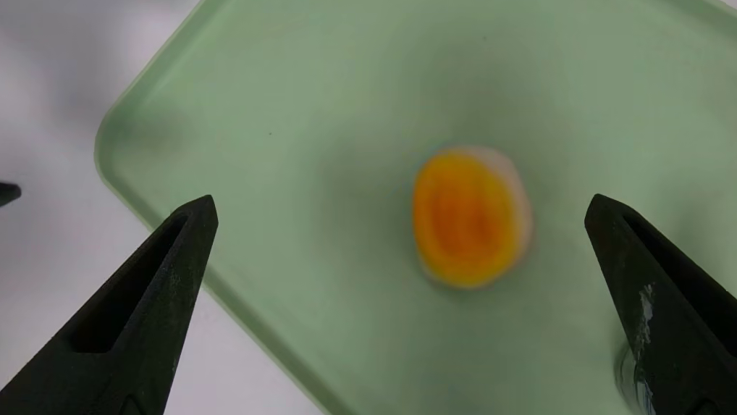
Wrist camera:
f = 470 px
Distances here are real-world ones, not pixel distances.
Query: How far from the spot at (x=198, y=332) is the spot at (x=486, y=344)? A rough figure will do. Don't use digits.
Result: six inches
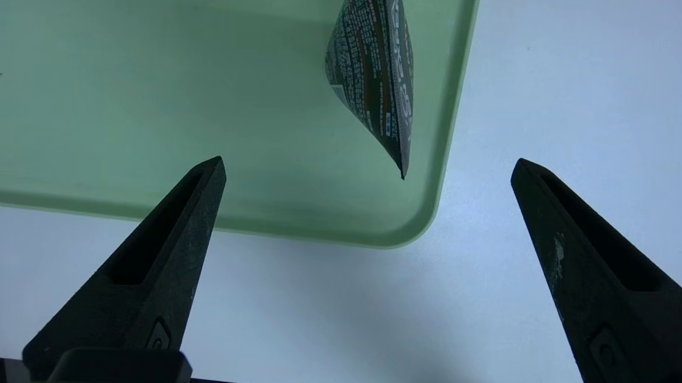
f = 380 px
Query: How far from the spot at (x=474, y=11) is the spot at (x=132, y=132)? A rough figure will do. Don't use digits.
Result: nine inches
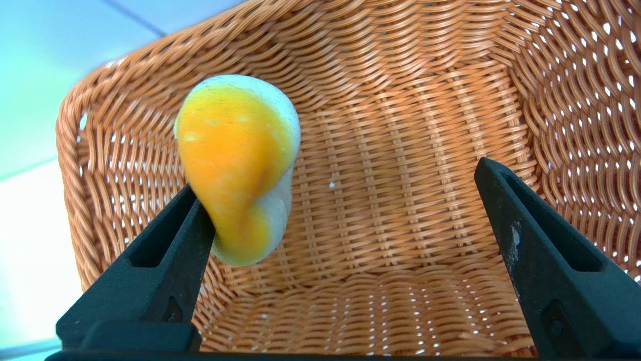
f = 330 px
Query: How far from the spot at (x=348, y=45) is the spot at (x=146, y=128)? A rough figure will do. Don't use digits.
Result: five inches
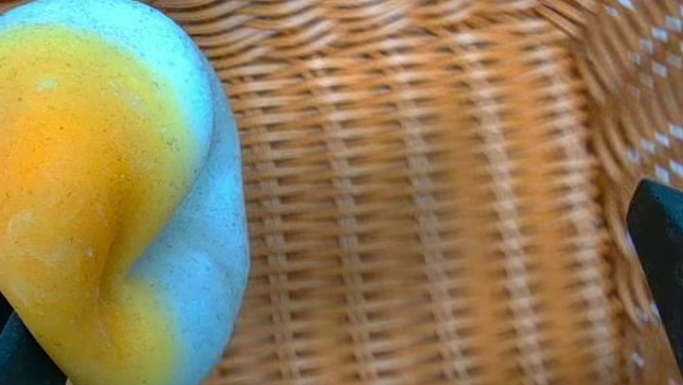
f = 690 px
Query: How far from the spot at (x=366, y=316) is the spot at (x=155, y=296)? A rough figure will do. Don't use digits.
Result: five inches
